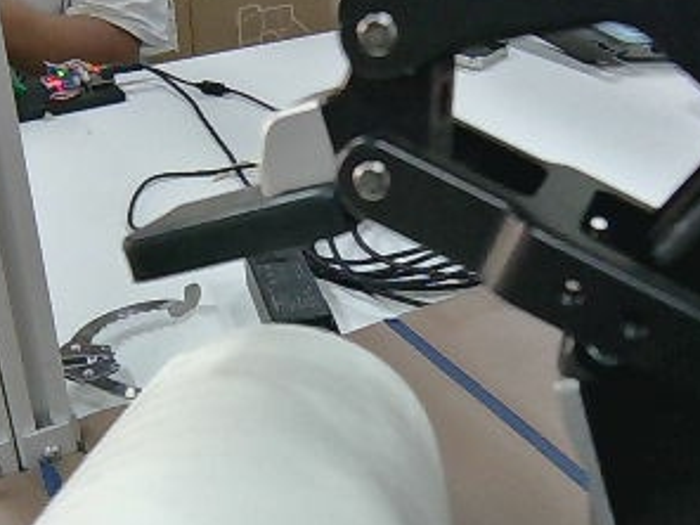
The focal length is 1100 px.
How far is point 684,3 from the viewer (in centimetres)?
13.2

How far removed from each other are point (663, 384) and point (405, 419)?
68mm

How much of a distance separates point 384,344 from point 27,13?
970 millimetres

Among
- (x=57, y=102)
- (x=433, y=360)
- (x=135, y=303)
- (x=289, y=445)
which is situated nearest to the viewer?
(x=289, y=445)

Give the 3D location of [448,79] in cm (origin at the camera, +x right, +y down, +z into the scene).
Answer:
(1.3, -2.4, 14.6)

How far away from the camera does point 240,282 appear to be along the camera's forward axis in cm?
88.8

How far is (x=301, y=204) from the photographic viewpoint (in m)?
0.154

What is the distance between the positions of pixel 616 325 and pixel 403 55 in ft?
0.145

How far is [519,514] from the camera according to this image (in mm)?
553

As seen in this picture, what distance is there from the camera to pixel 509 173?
0.524 ft

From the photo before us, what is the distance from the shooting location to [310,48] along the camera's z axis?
1355 millimetres

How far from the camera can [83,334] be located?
0.806 m

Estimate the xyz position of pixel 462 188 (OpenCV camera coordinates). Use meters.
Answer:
(0.015, -0.010, 0.144)

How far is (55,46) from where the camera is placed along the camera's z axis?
1.488 metres

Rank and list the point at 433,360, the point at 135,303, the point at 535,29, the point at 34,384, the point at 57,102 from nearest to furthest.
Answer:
1. the point at 535,29
2. the point at 34,384
3. the point at 433,360
4. the point at 135,303
5. the point at 57,102

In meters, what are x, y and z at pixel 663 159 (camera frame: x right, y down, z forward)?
(0.313, -0.103, 1.091)

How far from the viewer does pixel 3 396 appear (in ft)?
1.796

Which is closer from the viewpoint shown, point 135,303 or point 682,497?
point 682,497

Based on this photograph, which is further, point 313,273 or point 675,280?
point 313,273

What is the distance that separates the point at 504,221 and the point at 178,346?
68.9 cm

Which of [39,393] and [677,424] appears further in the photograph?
[39,393]
